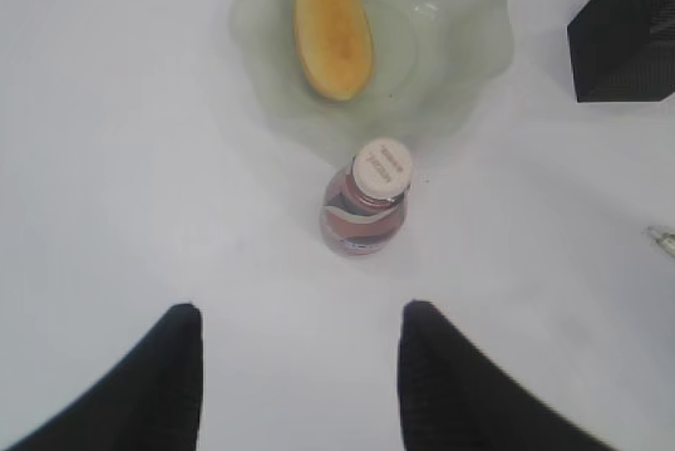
Suppose the pen holder at pixel 630,35 gets flicked horizontally so it leaves the picture as soon as possible. Does it go left or right?
right

Which way, right or left, should the pen holder at pixel 630,35 be pushed, as seen from the camera, to bring it to the middle of the picture?
left

